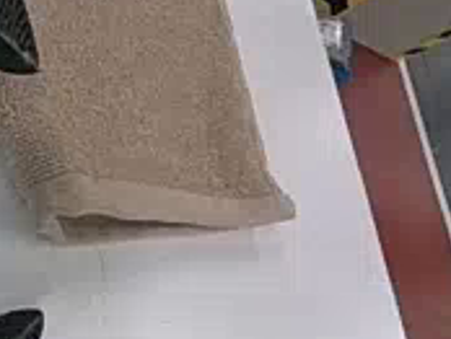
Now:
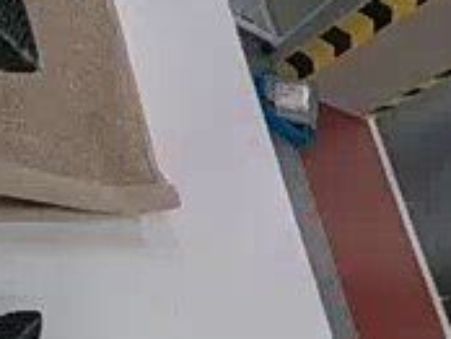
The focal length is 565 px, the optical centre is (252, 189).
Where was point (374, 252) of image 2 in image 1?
[397, 195]
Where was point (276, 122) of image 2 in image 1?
hidden
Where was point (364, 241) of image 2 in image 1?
[388, 184]
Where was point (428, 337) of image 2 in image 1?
[446, 281]
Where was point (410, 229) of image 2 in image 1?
[435, 174]
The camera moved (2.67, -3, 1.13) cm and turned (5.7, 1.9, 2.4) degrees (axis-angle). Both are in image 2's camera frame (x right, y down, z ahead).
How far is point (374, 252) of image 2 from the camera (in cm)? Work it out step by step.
In image 1: (397, 195)
Lens distortion: small
With the camera's turn undone = (397, 195) rotated by (-5.7, -1.9, -2.4) degrees = (379, 245)
Shift in y = 245 − 252 = -7 px, too small to triangulate
Estimated depth ≈ 248.3 cm
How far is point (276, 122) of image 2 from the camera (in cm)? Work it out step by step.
In image 1: hidden, so can't triangulate
Estimated depth ≈ 216.5 cm
